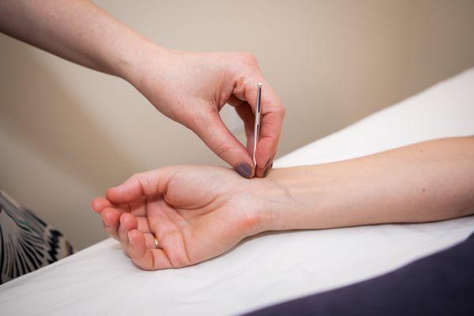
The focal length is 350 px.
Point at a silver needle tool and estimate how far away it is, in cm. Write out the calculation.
Position in the image: (257, 119)
Endpoints: (255, 167), (260, 82)
Size in the image = √((260 - 255)² + (167 - 82)²) = 85 px
Actual size ≈ 6.7 cm
Distance = focal length × actual size / size in the image = 350 × 6.7 / 85 = 27.6 cm
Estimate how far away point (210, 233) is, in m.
0.254
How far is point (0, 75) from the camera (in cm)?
35.7
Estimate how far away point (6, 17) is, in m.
0.298
